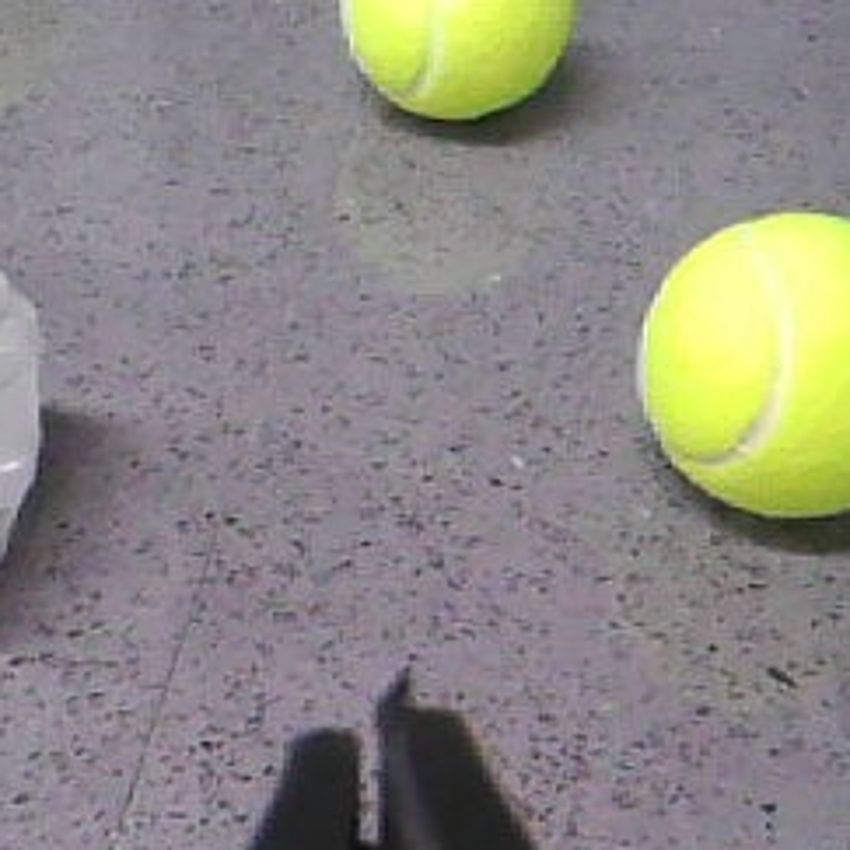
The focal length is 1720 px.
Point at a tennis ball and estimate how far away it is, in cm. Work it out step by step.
Location: (799, 348)
Endpoints: (797, 211), (797, 515)
Size in the image = 515 - 211 = 304 px
Actual size ~ 6.5 cm
Distance = focal length * actual size / size in the image = 1720 * 6.5 / 304 = 36.8 cm
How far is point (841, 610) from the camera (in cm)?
36.7
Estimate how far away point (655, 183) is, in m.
0.498
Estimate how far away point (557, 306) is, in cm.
45.1
